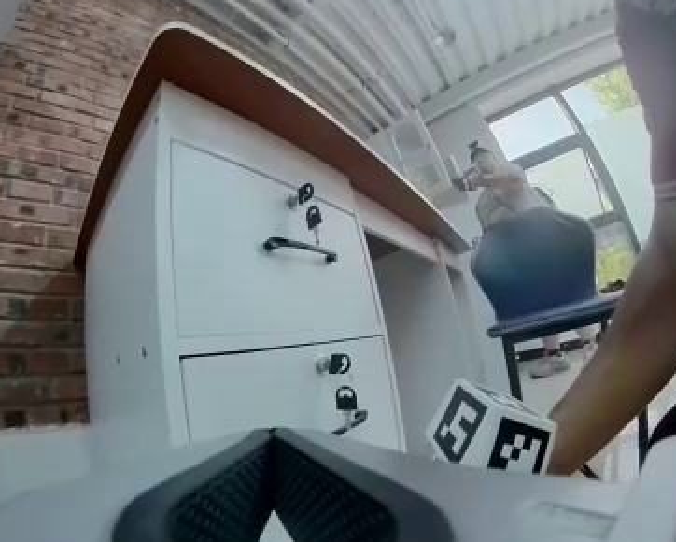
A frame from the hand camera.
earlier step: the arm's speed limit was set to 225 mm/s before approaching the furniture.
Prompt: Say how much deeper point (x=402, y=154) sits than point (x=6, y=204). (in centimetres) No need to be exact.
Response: 162

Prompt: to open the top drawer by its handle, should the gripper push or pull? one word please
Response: pull

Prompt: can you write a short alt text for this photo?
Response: a tilted low view of a white desk with drawers beside a brick wall, with people and a dark chair nearby.

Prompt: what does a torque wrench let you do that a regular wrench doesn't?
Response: it lets you tighten a bolt to a specific torque so it's not too loose or too tight.

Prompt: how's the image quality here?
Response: a bit soft and hazy, with bright windows

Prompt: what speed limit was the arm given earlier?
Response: 225 mm/s

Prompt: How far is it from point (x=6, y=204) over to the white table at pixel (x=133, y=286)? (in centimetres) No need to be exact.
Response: 61

